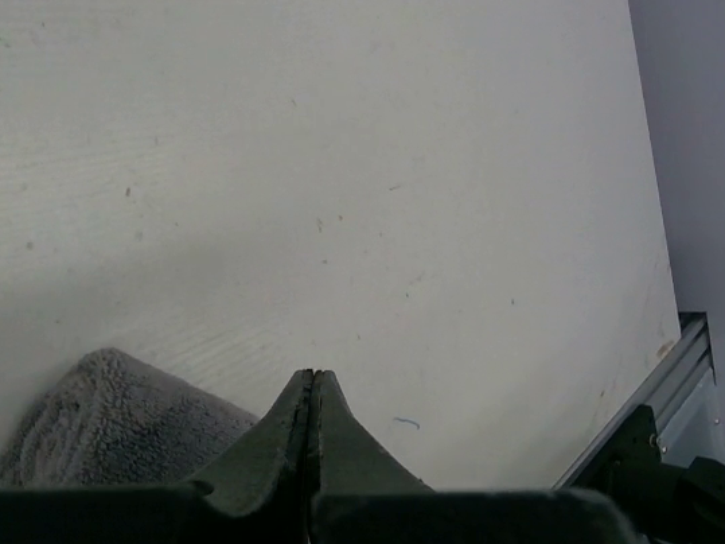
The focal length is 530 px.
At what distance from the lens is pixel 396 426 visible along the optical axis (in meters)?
0.317

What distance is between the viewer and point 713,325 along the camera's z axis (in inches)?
25.58

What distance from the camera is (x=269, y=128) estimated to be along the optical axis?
0.268 metres

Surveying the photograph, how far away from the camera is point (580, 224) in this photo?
0.473m

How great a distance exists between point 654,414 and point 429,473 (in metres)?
0.342

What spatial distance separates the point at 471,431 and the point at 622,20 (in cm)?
44.6

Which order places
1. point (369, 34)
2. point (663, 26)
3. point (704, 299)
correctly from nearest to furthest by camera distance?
point (369, 34), point (663, 26), point (704, 299)

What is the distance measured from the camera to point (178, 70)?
0.238 m

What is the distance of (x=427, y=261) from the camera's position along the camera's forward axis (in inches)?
13.40

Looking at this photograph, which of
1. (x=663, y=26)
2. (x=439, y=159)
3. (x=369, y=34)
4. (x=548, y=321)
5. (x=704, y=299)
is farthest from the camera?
(x=704, y=299)

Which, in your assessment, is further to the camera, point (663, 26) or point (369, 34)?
point (663, 26)

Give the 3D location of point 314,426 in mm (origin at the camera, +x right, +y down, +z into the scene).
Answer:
(-9, 29, 99)

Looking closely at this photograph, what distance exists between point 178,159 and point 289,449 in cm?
18.3

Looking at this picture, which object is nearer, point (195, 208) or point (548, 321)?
point (195, 208)

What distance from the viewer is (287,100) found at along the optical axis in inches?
10.84

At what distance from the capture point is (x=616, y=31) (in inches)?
21.02

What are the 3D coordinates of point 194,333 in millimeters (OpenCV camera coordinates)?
(-77, 28, 237)

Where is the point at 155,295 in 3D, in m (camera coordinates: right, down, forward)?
(-0.091, 0.010, 0.226)

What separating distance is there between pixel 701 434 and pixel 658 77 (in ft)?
1.405

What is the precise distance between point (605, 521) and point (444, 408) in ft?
1.064

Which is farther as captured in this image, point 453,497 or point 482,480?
point 482,480

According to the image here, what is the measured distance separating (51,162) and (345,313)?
0.160m

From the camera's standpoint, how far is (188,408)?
0.212 metres
